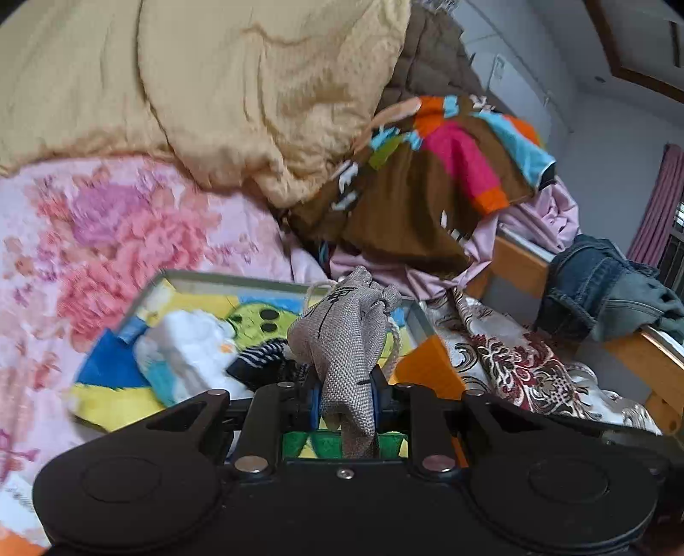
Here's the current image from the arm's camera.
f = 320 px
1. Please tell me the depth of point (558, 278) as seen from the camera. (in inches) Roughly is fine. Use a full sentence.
Measured from the camera, point (558, 278) is 13 inches away.
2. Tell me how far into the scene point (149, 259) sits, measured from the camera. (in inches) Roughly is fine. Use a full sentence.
The scene depth at point (149, 259) is 15 inches.
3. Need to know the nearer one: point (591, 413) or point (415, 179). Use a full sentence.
Looking at point (591, 413) and point (415, 179), what sits nearer the lens is point (591, 413).
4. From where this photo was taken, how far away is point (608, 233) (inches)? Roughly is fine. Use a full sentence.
Point (608, 233) is at a depth of 74 inches.
